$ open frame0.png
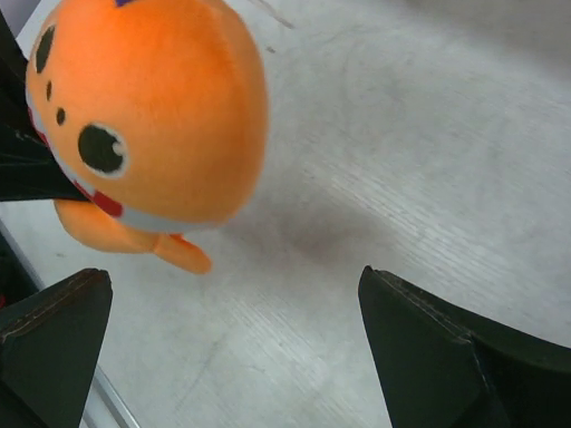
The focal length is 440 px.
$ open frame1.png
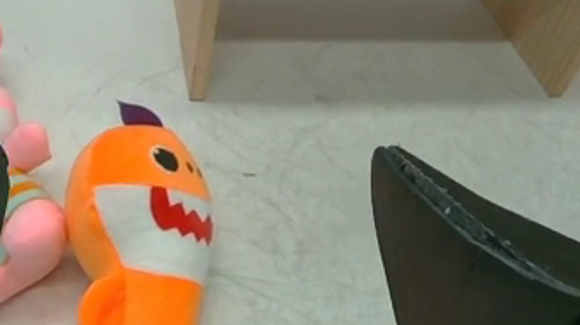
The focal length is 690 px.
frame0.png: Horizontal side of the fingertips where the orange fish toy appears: left
